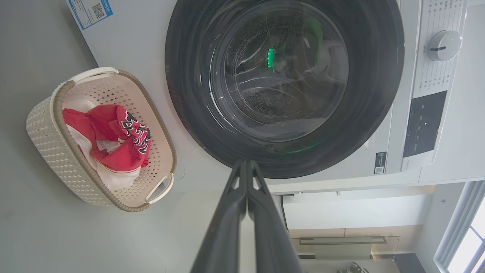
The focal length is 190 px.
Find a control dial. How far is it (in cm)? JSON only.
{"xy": [443, 45], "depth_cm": 28.9}
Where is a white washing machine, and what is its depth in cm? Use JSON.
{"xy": [136, 57], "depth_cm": 42.4}
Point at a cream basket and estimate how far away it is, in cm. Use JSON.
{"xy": [49, 132], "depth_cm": 28.5}
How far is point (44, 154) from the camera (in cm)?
31.2
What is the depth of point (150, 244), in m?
0.55
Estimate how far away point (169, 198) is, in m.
0.67
